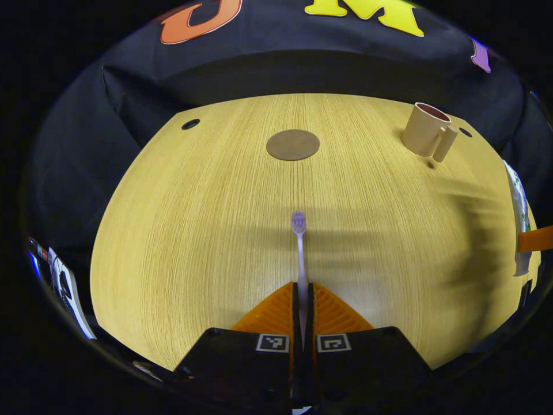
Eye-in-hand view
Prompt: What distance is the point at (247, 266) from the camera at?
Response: approximately 7.7 inches

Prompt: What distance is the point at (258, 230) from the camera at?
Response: approximately 8.6 inches

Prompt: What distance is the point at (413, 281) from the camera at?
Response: approximately 5.9 inches

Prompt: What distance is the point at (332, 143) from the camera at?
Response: approximately 11.4 inches

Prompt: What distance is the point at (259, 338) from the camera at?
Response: approximately 2.7 inches

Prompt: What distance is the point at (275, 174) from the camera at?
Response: approximately 10.3 inches

